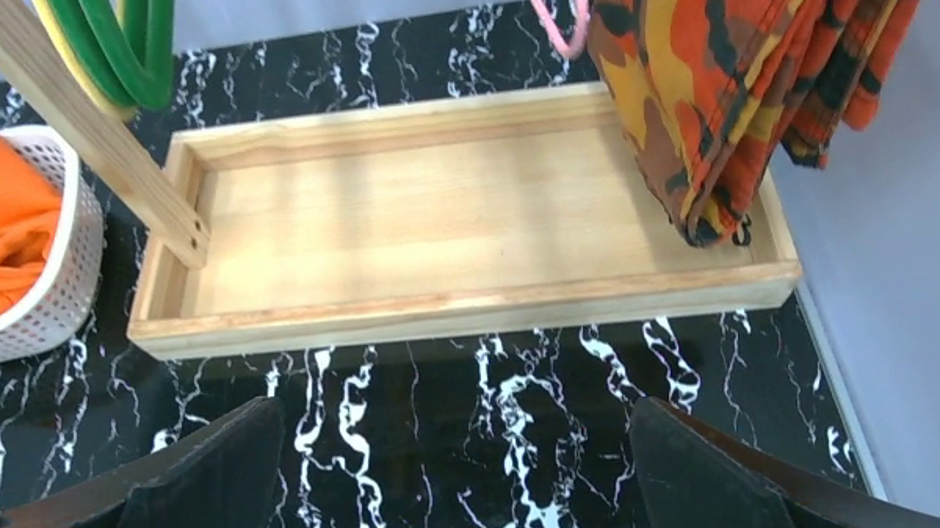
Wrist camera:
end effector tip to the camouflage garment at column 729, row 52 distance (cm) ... 27.7
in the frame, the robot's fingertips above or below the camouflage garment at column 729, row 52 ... below
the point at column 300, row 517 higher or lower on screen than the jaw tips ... lower
